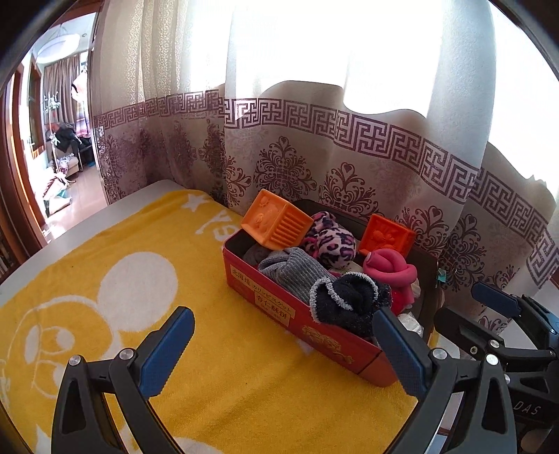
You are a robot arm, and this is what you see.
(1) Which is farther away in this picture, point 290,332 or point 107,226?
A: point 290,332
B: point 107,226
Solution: B
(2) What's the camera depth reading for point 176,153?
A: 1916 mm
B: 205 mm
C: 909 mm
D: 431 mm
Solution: D
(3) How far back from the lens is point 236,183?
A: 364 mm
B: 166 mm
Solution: A
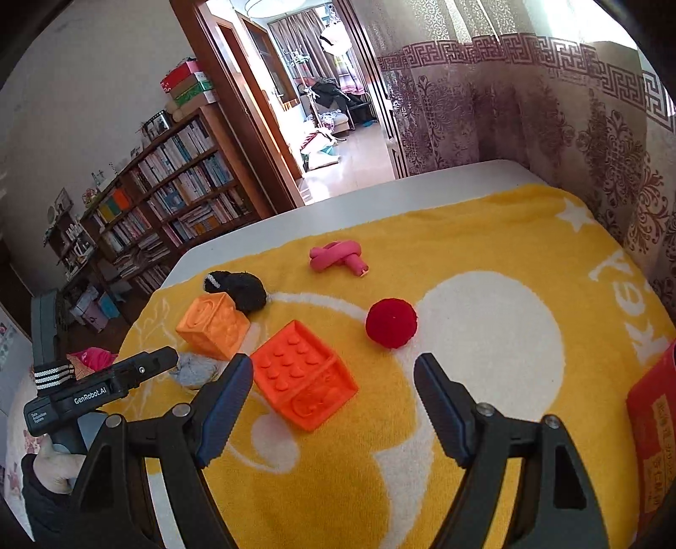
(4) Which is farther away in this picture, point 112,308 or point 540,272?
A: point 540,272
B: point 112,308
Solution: B
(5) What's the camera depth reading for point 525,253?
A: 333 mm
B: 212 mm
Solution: B
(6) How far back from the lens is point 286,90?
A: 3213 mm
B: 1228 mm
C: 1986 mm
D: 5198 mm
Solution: A
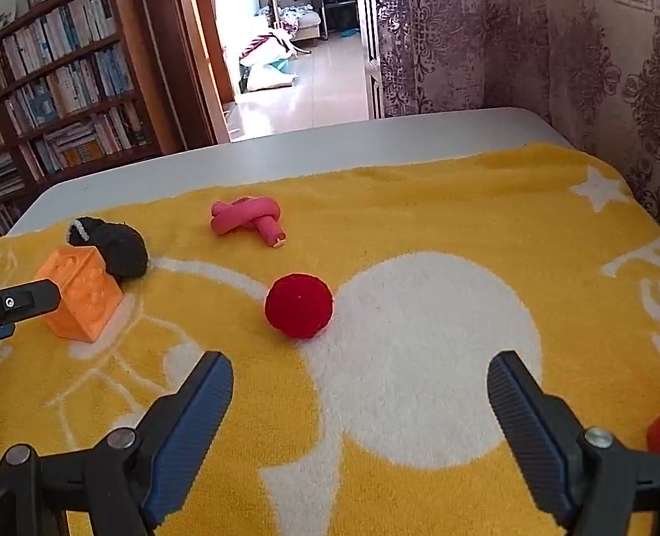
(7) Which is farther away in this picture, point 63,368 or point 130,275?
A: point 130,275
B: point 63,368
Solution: A
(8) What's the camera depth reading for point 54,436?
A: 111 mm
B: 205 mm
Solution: B
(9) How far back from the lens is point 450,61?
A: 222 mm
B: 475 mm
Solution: B
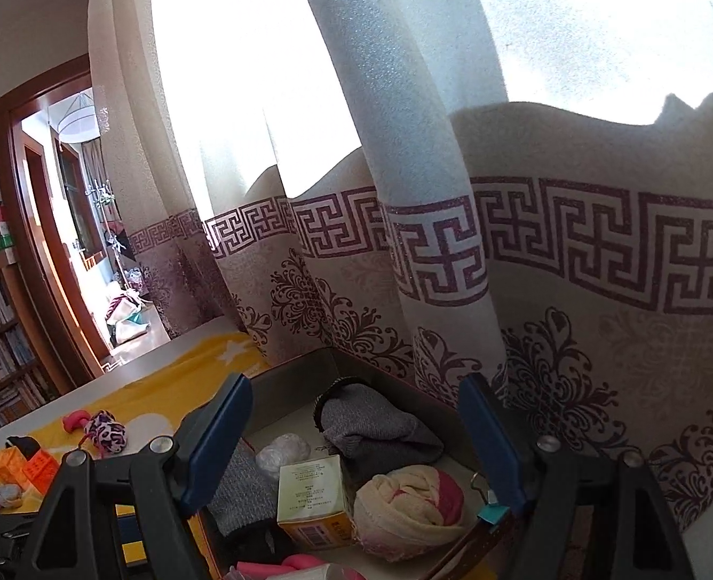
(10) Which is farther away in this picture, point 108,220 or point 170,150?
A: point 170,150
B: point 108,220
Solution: B
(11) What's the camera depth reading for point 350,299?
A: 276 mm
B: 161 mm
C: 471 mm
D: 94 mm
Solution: A
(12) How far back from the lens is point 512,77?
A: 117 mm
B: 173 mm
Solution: A
